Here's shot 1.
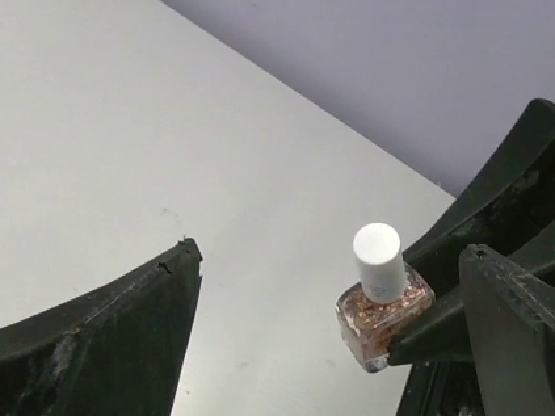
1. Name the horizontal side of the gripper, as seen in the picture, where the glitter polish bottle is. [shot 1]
Right.
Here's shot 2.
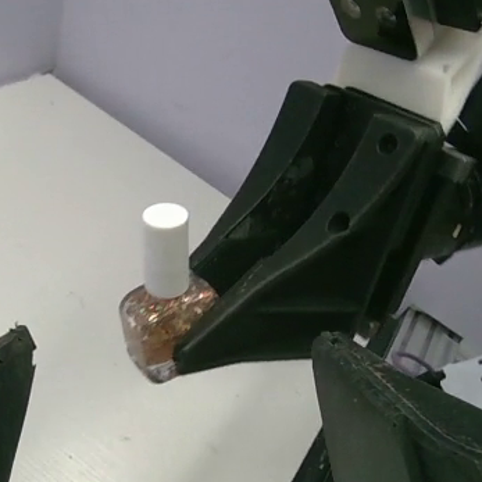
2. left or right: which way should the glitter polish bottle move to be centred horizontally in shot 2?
Right.
